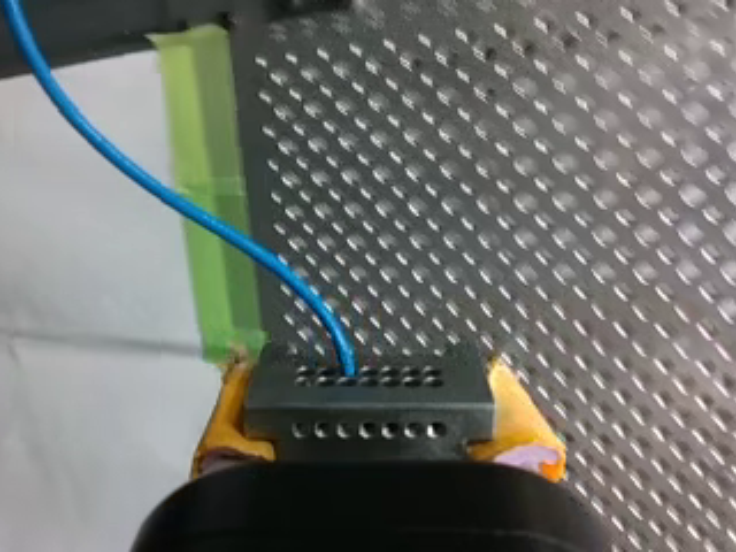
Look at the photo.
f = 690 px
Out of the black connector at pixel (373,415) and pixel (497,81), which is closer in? the black connector at pixel (373,415)
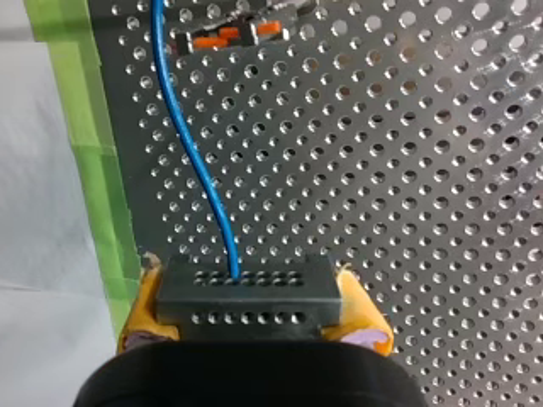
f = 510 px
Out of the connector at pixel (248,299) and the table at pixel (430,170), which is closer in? the connector
